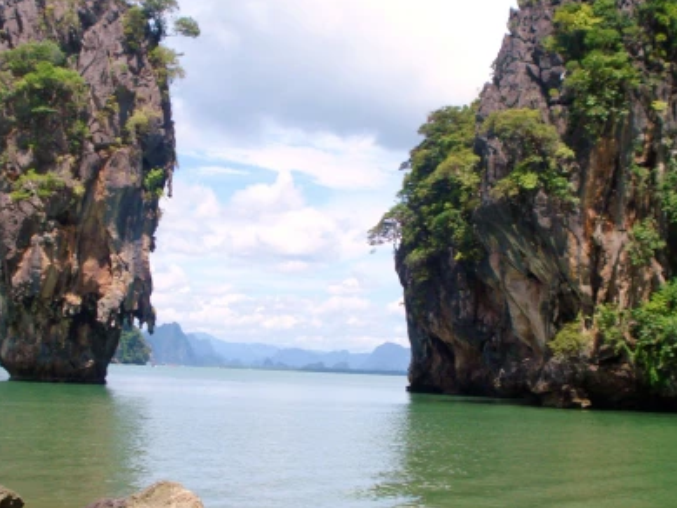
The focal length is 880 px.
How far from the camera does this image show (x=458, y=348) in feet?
168

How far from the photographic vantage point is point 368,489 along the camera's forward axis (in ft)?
50.5

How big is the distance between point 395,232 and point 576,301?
63.9 feet

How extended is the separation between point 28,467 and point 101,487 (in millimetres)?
2526

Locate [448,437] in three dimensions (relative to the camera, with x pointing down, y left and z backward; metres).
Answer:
(4.94, -2.93, -24.03)

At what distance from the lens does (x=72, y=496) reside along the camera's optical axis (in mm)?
13137

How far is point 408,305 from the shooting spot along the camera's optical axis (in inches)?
2211

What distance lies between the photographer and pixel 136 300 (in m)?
48.7

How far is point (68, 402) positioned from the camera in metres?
32.8

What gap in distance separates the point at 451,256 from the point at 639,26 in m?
16.6

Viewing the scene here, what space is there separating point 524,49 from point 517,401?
1646cm

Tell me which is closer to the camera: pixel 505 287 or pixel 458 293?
pixel 505 287

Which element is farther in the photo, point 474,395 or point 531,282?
point 474,395

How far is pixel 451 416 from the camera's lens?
1246 inches

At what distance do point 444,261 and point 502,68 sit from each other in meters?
13.2

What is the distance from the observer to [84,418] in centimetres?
2655

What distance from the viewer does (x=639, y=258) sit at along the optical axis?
114 feet

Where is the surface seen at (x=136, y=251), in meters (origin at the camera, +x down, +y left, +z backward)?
(-0.15, 11.28, -48.66)

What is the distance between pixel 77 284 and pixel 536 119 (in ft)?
82.4

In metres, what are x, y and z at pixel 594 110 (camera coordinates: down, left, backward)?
(-5.62, -9.97, -35.12)

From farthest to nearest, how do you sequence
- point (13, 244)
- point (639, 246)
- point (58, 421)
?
point (13, 244) → point (639, 246) → point (58, 421)

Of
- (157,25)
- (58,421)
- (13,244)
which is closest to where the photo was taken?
(58,421)
